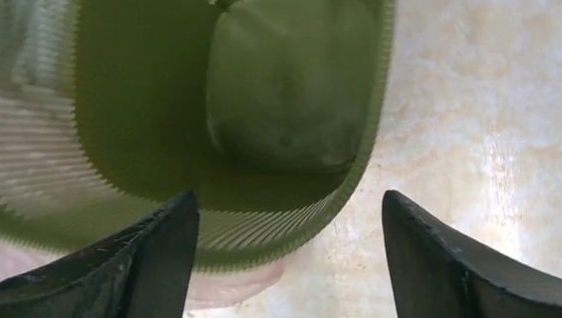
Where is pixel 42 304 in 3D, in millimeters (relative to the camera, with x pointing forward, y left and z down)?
(60, 32, 19)

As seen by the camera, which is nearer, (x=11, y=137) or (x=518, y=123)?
(x=11, y=137)

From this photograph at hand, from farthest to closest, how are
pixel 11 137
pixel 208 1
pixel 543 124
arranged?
pixel 208 1 > pixel 543 124 > pixel 11 137

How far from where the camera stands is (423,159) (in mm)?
444

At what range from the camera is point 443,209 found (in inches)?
17.34

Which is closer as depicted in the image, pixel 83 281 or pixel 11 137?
pixel 83 281

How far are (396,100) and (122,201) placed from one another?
0.290 meters

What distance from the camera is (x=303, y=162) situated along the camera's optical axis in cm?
48.1

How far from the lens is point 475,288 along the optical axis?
0.073m

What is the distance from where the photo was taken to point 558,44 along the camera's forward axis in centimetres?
40.3

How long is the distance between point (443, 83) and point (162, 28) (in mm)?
290

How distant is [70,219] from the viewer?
24.5cm

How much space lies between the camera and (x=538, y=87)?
409 mm

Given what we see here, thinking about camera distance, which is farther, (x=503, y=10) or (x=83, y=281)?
(x=503, y=10)

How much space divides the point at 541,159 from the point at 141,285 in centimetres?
42.8

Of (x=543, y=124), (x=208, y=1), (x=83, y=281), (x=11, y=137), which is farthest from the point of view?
(x=208, y=1)

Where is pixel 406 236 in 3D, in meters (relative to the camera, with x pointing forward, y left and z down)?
(0.116, -0.034, 0.021)

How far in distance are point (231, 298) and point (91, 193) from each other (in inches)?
10.59

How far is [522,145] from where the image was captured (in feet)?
1.365

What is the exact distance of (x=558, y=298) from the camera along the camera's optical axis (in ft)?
0.201

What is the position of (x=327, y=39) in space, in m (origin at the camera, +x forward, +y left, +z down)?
(0.468, -0.051, -0.132)

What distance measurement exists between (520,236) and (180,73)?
388mm
